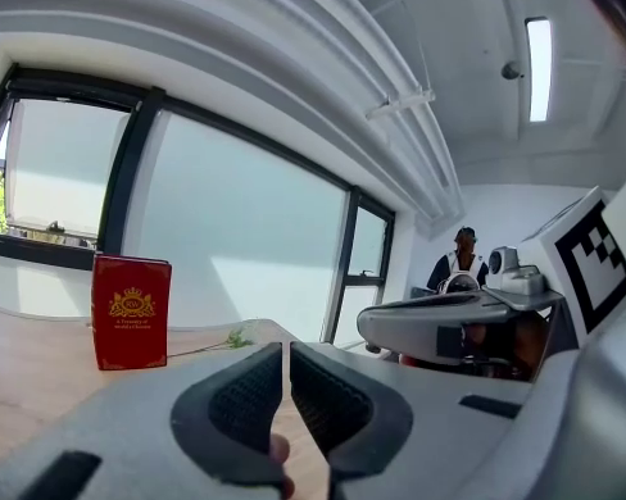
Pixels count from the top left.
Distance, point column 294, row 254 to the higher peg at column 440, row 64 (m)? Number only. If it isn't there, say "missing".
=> missing
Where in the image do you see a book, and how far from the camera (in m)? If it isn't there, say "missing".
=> column 131, row 312, 0.302 m
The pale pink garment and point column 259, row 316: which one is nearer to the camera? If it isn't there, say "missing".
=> missing
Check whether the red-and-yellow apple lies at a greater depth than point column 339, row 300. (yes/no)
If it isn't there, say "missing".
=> missing
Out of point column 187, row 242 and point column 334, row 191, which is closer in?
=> point column 187, row 242
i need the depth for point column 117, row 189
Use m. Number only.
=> 0.572
